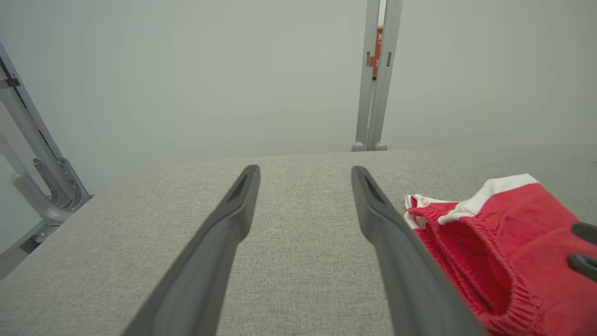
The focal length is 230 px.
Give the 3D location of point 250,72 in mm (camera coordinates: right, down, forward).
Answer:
(-129, -238, 613)

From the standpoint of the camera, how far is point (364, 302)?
0.598ft

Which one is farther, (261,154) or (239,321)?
(261,154)

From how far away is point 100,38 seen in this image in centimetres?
56.2

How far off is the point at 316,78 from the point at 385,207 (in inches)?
23.36

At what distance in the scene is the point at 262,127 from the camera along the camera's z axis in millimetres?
693

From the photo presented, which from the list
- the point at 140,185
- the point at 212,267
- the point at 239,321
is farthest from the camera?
the point at 140,185

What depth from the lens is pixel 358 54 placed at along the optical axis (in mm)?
593

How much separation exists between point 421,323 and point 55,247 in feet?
1.26

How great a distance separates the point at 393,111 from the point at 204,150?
0.59 meters

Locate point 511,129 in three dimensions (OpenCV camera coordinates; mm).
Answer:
(659, -98, 685)

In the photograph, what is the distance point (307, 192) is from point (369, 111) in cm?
45.7

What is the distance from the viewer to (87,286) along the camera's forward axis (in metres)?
0.20

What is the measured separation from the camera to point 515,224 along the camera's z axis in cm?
18.8

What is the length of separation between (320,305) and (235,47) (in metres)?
0.60

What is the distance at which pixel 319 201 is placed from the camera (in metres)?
0.29

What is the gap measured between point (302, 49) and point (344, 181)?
1.363 ft

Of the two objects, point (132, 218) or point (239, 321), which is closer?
point (239, 321)

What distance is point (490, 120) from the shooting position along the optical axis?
67.1cm

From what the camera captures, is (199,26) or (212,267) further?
(199,26)

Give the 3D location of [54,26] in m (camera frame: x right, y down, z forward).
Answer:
(-0.625, -0.343, 0.540)

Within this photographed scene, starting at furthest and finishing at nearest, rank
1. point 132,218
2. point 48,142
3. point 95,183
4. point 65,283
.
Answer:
point 95,183
point 48,142
point 132,218
point 65,283

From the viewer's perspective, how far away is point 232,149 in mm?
730
